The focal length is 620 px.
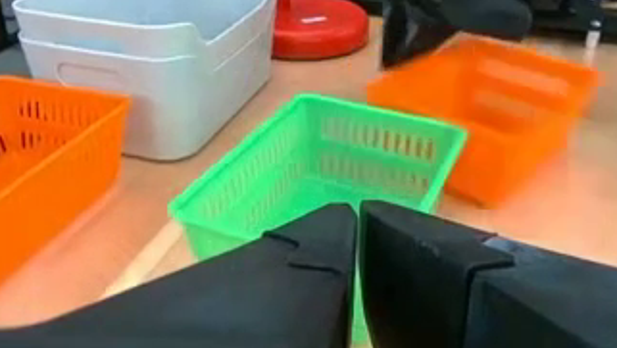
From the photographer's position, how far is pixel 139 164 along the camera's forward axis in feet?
1.481

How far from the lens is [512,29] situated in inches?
17.05

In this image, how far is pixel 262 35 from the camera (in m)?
0.527

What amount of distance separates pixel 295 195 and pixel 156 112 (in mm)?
114

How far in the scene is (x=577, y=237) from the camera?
1.264 ft

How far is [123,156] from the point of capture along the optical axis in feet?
1.508

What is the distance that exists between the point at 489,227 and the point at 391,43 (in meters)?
0.185

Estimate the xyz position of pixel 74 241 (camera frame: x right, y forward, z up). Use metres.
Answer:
(-0.140, 0.371, -0.040)

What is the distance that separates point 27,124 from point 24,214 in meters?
0.134

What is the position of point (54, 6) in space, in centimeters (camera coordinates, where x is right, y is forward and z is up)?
(-19.7, 46.8, 13.0)

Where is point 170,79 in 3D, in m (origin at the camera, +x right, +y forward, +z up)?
(-0.094, 0.416, 0.064)

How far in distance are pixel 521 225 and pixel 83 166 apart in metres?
0.275

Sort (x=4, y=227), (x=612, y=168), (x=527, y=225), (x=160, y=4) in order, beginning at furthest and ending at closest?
1. (x=160, y=4)
2. (x=612, y=168)
3. (x=527, y=225)
4. (x=4, y=227)

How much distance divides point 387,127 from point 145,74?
16.6 cm

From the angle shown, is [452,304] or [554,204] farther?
[554,204]

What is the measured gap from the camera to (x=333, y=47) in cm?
63.0

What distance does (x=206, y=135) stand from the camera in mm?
465

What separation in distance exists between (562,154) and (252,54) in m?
0.255

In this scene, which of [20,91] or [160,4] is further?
[160,4]

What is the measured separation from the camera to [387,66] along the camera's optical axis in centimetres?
50.9

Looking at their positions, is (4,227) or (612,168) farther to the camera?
(612,168)

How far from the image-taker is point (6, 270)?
1.120 feet

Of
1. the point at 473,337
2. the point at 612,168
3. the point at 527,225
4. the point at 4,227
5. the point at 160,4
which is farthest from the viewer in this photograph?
the point at 160,4
